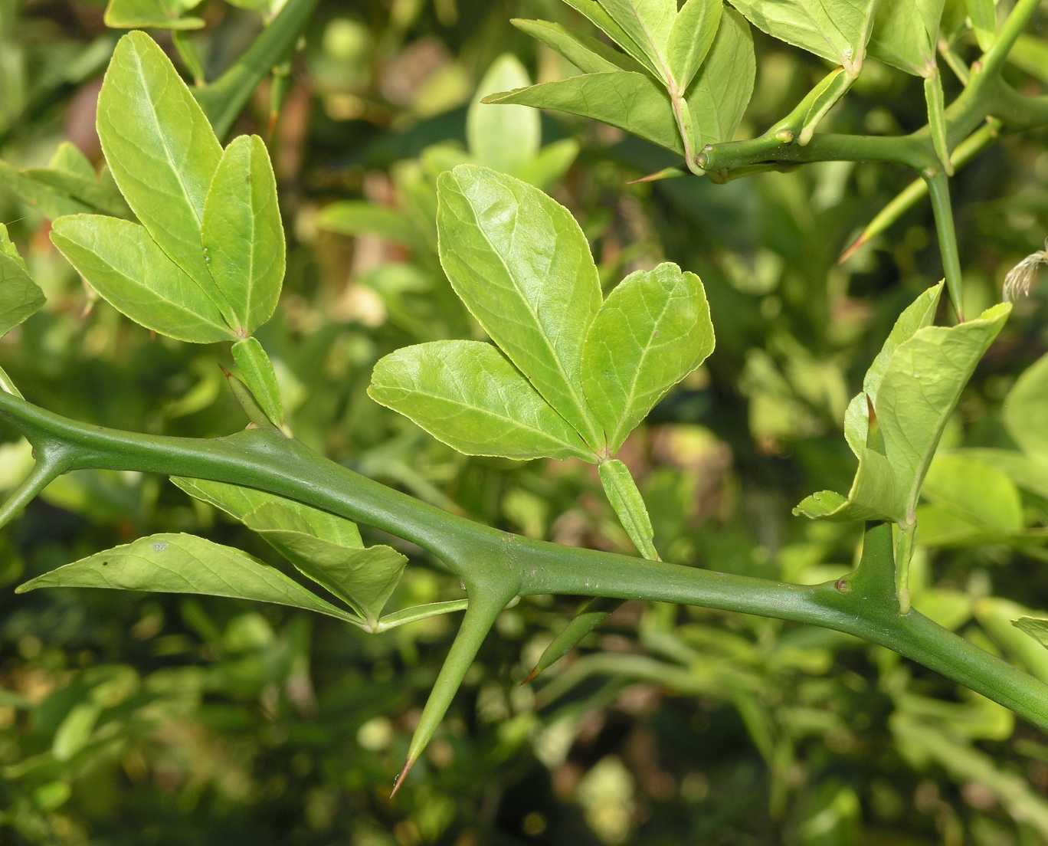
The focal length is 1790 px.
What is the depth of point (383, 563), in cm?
21.1
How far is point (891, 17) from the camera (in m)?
0.225
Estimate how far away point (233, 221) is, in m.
0.216
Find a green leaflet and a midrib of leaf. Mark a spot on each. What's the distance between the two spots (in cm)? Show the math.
Green leaflet: pixel (185, 572), depth ≈ 21.1 cm
Midrib of leaf: pixel (178, 178), depth ≈ 22.2 cm
Offset across the image ≈ 4.8 cm
Depth offset = 22.2 - 21.1 = 1.1 cm
Total distance = √(offset across the image² + depth offset²) = √(4.8² + 1.1²) = 4.9 cm
